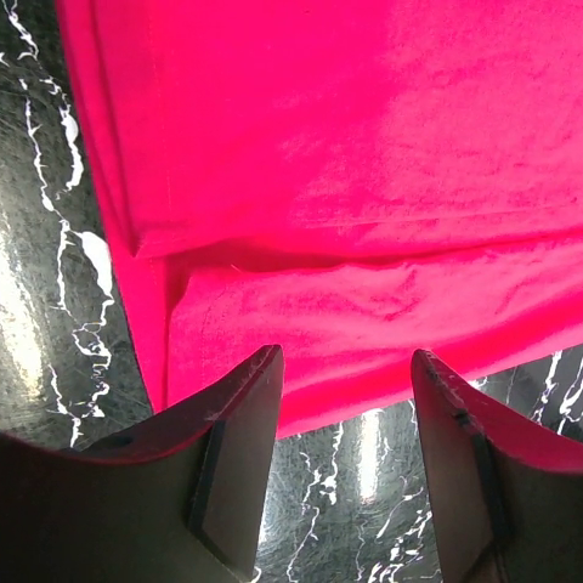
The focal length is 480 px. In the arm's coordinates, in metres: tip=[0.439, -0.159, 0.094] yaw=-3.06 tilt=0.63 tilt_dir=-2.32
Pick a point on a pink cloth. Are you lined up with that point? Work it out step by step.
Pink cloth: pixel (352, 182)
Where the gripper would land if it went straight down: (273, 279)
Error right in the image ≈ 0.040 m
Error up in the image ≈ 0.037 m
Image right, in the arm's axes = (cos(yaw), sin(yaw)) = (cos(-3.06), sin(-3.06)) = (-0.997, -0.082)
Image up, in the arm's axes = (-sin(yaw), cos(yaw)) = (0.082, -0.997)
Move = error right × image right + error up × image up = 0.040 × (-0.997, -0.082) + 0.037 × (0.082, -0.997) = (-0.037, -0.040) m
Goal = tip + move = (0.439, -0.159) + (-0.037, -0.040) = (0.402, -0.199) m
Distance to move = √((-0.037)² + (-0.040)²) = 0.054 m
Lined up (within 0.02 m)? 0.054 ≥ 0.02, so no
